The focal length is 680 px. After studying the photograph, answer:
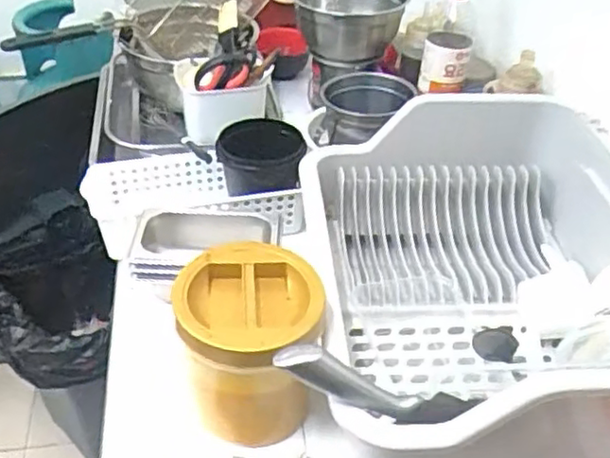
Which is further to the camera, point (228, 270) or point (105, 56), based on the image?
point (105, 56)

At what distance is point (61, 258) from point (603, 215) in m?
1.076

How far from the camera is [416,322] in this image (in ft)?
2.523

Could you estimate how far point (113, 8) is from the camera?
1.454m

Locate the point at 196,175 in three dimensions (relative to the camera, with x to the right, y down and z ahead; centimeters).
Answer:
(-15.4, -7.6, 96.1)

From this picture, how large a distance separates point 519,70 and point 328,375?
51.1cm

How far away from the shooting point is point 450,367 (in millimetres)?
730

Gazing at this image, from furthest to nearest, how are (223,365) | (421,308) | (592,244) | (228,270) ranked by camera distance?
(592,244), (421,308), (228,270), (223,365)

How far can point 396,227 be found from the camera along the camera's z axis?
2.938ft

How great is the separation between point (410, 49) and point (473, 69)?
123 millimetres

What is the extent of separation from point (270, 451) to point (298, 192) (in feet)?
1.136

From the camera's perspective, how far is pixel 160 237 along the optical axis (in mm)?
850

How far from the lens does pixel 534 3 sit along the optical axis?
1.023m

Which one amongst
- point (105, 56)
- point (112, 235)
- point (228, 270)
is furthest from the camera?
point (105, 56)

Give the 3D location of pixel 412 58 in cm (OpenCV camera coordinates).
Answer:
(16.9, -26.7, 107.7)

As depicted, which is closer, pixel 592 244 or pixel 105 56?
pixel 592 244

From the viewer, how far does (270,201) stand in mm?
887

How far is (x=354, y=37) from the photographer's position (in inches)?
41.07

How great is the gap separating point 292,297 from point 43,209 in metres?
0.937

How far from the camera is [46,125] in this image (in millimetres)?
1310

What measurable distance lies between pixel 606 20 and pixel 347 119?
0.471 metres

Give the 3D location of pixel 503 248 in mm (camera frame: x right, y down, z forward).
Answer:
(263, 26, 912)

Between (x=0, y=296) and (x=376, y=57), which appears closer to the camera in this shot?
(x=376, y=57)
